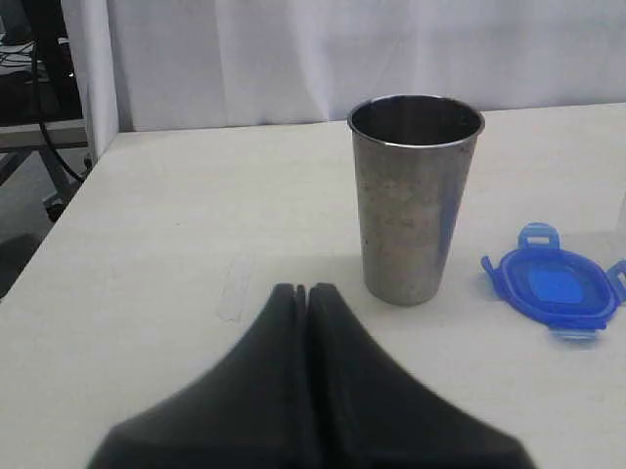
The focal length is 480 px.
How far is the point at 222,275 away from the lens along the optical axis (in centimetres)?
41.9

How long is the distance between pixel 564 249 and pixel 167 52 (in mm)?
511

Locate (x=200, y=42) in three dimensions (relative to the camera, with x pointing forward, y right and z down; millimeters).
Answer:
(617, -142, -217)

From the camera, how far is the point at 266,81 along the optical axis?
65.0 cm

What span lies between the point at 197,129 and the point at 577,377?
0.549 meters

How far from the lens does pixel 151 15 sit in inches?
23.49

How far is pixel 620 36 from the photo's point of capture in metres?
0.652

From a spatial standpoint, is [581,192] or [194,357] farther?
[581,192]

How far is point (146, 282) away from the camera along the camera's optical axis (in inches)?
16.36

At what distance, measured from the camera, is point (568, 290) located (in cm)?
38.3

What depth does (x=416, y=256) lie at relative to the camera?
34.3cm

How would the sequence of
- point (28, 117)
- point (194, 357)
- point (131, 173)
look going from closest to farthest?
point (194, 357), point (131, 173), point (28, 117)

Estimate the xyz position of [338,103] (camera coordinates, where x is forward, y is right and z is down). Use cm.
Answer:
(67.8, 3.9, -15.4)

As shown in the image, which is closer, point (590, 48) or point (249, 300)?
point (249, 300)

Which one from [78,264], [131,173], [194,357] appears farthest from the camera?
[131,173]

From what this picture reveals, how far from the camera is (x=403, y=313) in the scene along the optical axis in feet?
1.220

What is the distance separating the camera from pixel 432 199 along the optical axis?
0.312 metres

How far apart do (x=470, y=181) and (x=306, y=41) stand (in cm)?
27.6

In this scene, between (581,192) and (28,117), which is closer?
(581,192)

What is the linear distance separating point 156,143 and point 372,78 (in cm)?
30.9

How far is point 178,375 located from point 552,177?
1.420 feet

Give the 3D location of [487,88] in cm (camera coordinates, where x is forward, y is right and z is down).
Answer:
(68.2, 24.8, -17.5)

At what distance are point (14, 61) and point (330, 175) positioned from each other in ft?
2.021
